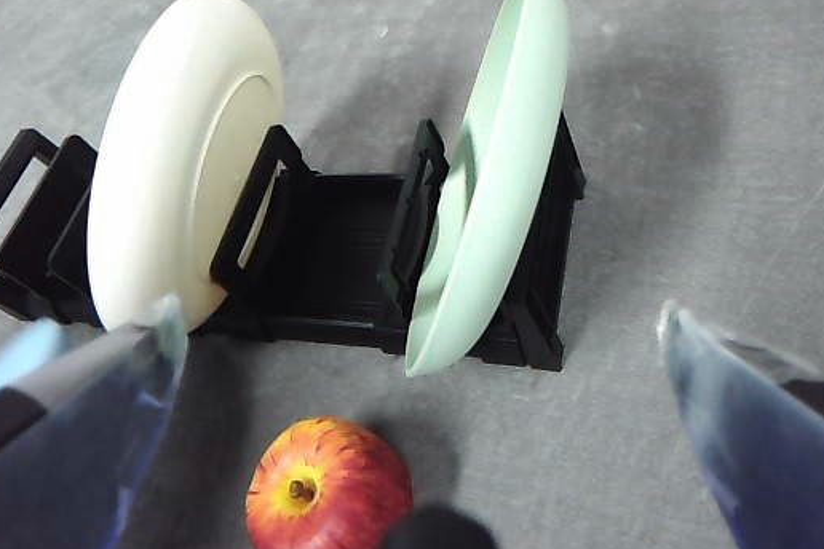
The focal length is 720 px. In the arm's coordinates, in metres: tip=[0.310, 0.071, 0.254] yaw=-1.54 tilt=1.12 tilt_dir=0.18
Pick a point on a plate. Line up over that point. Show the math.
Plate: at (494, 184)
Spot straight below the gripper: below the picture
Offset right in the picture ≈ 0.002 m
Offset up in the picture ≈ 0.097 m
Picture right, in the arm's axes = (cos(yaw), sin(yaw)) = (cos(-1.54), sin(-1.54)) = (0.031, -1.000)
Picture up, in the arm's axes = (-sin(yaw), cos(yaw)) = (1.000, 0.031)
Move = offset right * picture right + offset up * picture up = 0.002 * (0.031, -1.000) + 0.097 * (1.000, 0.031) = (0.097, 0.001) m
Target = tip + move = (0.310, 0.071) + (0.097, 0.001) = (0.407, 0.072) m
Length of the move = sqrt(0.097^2 + 0.001^2) = 0.097 m
Lined up before the move (within 0.02 m)? 0.097 >= 0.02, so no
